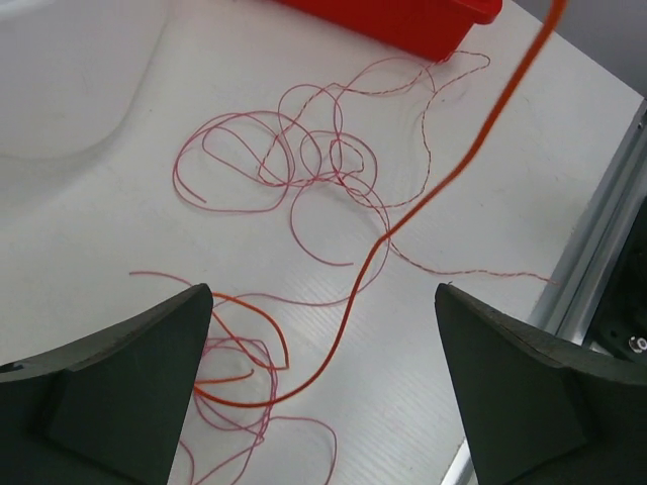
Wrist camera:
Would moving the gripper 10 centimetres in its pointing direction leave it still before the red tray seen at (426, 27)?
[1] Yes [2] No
1
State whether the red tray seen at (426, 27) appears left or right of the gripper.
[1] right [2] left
1
